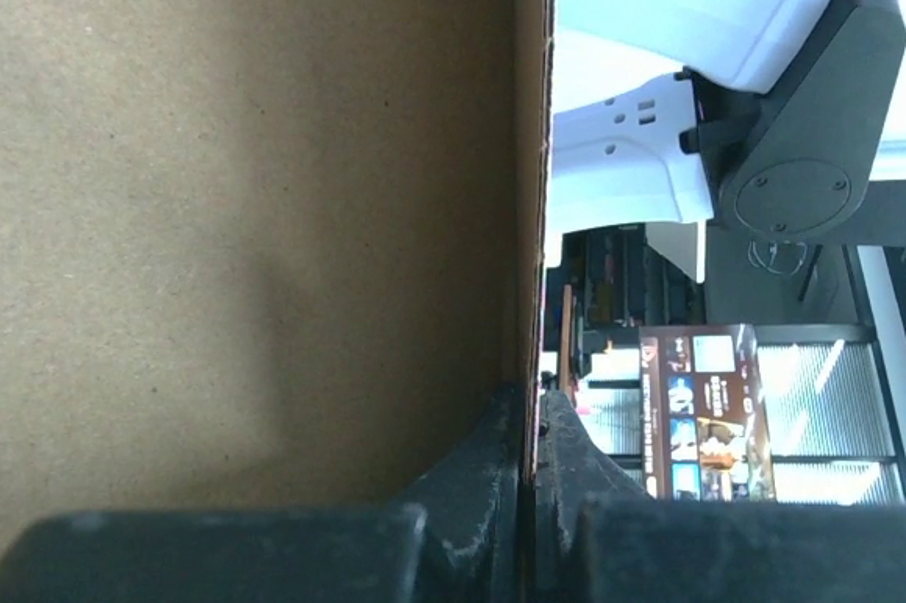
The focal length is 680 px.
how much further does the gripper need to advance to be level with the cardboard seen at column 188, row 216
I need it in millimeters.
approximately 9 millimetres
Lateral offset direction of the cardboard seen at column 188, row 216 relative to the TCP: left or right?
left
